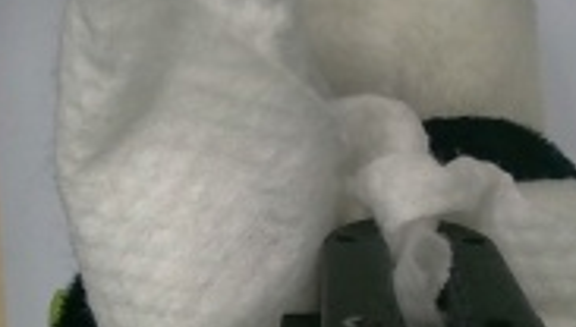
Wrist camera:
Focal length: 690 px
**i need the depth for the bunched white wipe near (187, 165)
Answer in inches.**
3.9 inches

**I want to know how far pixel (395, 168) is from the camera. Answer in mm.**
122 millimetres

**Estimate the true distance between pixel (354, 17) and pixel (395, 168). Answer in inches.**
2.2 inches

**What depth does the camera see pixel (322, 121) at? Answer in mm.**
110 millimetres

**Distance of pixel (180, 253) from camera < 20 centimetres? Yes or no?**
Yes

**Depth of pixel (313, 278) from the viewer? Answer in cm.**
10.5 centimetres

